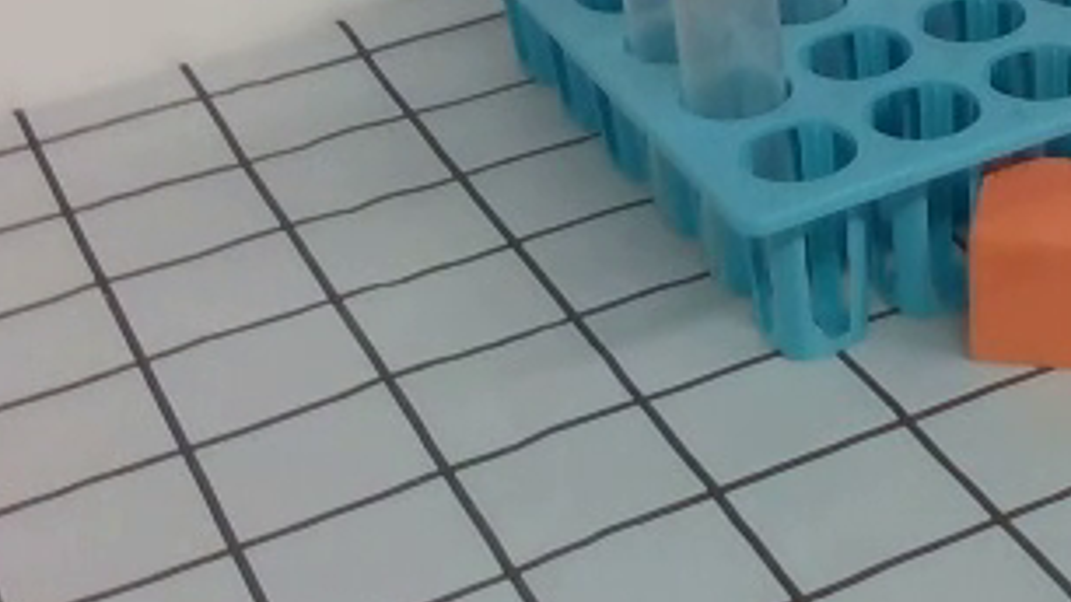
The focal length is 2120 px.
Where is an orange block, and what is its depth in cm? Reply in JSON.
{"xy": [1051, 236], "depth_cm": 47.8}
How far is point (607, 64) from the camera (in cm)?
52.4
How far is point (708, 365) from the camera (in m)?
0.503
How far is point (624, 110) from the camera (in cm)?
51.1
